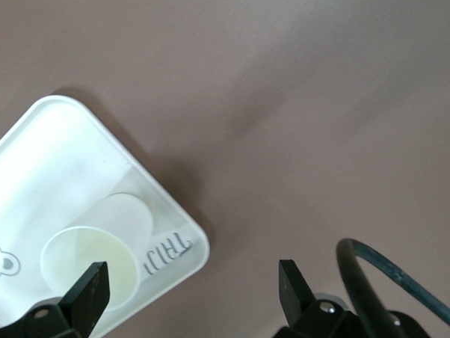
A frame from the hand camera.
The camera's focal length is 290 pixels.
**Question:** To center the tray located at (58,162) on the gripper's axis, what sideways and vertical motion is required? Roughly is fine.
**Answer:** Left: 14 centimetres / up: 4 centimetres

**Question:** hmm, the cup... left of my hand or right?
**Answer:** Left

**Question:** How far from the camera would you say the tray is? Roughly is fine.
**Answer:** 28 centimetres

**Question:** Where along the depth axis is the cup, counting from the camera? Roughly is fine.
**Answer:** 21 centimetres

